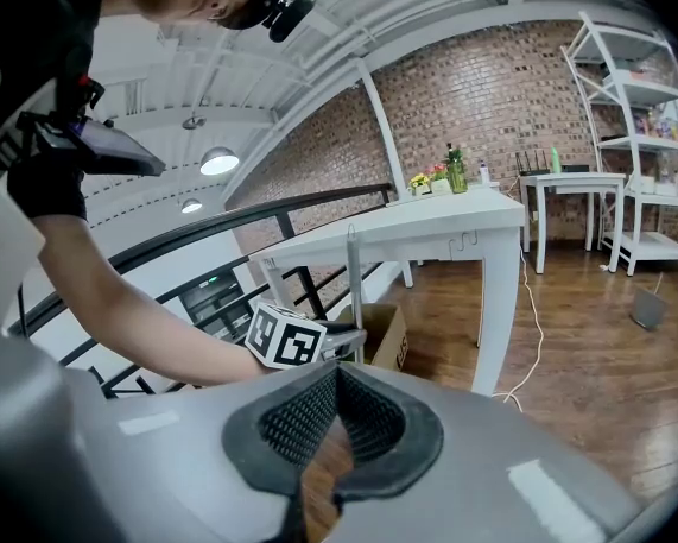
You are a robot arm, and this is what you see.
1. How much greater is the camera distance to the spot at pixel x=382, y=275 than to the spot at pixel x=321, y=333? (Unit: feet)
4.9 ft farther.
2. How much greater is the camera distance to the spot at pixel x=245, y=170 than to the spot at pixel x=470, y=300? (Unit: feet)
8.1 ft farther.
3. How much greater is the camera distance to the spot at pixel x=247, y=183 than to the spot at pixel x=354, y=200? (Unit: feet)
4.6 ft farther.
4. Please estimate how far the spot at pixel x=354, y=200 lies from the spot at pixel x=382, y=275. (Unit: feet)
I get 3.9 ft.
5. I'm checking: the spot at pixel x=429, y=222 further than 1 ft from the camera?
No
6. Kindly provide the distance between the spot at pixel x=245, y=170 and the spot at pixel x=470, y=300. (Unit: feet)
They're about 15.2 ft apart.
